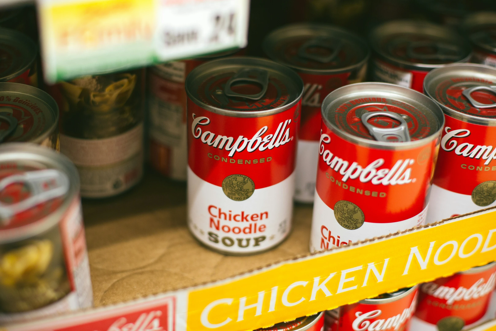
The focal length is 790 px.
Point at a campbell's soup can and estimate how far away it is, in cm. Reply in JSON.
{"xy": [242, 153], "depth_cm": 43.9}
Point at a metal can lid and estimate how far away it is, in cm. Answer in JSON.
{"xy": [382, 115], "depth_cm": 43.9}
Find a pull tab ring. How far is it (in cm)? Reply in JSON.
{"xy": [435, 56], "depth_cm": 50.6}
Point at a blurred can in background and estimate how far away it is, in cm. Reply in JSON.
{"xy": [320, 80], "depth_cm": 47.5}
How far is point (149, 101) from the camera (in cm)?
53.3
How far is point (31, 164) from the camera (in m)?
0.380
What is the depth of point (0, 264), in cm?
35.4
